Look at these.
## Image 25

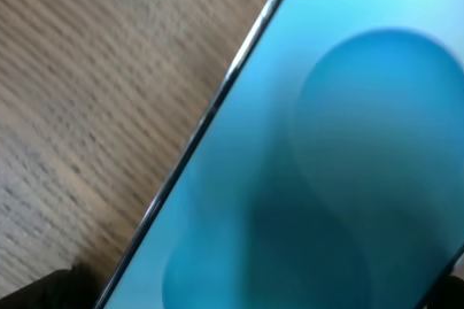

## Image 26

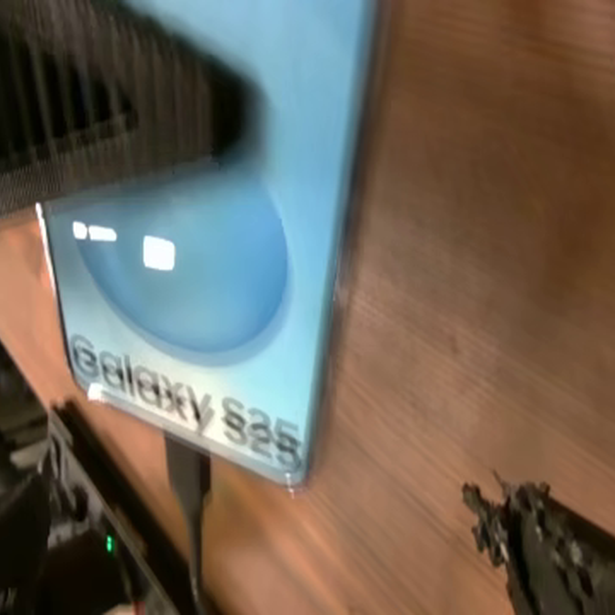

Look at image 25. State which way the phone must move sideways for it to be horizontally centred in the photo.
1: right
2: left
2
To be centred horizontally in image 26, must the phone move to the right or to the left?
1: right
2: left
1
